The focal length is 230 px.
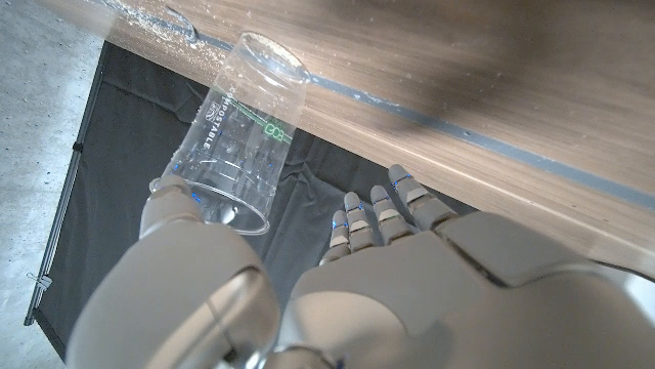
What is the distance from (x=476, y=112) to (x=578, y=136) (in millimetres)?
42

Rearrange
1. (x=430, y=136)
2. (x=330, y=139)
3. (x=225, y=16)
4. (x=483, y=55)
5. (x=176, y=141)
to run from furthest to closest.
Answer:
(x=176, y=141)
(x=330, y=139)
(x=430, y=136)
(x=225, y=16)
(x=483, y=55)

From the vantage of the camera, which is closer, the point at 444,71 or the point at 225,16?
the point at 444,71

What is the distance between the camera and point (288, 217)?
47.9 centimetres

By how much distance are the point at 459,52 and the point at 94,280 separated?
1.014 m

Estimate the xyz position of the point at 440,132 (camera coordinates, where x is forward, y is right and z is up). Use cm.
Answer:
(17.0, 8.8, 3.9)

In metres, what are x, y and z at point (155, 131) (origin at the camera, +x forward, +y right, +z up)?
(0.642, -0.472, 0.152)

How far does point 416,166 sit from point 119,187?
0.828 meters

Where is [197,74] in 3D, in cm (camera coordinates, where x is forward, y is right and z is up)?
(46.3, -25.5, 21.7)

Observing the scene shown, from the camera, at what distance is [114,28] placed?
1.349ft

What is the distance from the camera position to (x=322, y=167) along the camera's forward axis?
1.517ft

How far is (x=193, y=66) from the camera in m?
0.391

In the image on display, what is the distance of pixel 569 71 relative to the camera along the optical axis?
0.252 ft

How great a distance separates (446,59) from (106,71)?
1034mm

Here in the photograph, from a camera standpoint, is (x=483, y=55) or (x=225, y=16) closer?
(x=483, y=55)

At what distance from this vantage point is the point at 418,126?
0.585 ft

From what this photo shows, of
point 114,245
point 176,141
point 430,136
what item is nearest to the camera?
point 430,136

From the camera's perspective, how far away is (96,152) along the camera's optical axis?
734 mm

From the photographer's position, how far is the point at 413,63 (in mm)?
110

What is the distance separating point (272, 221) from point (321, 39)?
40.3 centimetres

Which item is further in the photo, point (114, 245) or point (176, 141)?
point (114, 245)

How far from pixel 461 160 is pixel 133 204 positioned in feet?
2.649

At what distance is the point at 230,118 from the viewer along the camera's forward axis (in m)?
0.156
